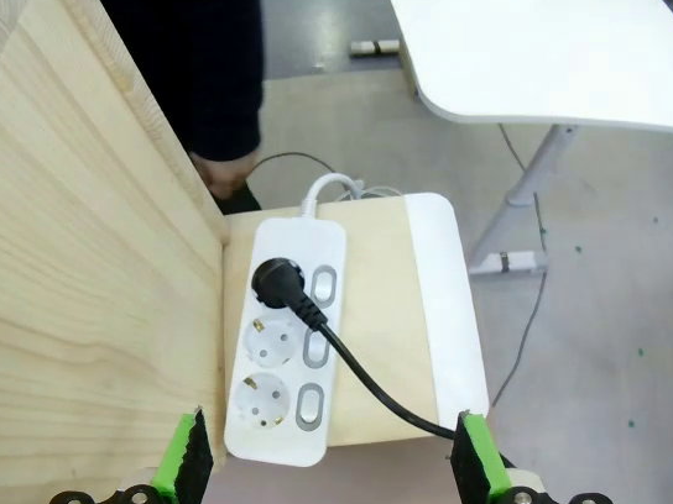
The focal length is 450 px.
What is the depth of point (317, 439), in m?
0.29
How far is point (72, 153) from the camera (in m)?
0.14
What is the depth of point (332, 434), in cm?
32.3
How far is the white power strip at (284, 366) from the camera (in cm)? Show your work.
Physical size ≈ 17.7 cm
Endpoints: (272, 462), (303, 217)
Size in the image = √((303 - 272)² + (462 - 217)²) = 247 px
Depth = focal length × physical size / size in the image = 450 × 17.7 / 247 = 32.2 cm
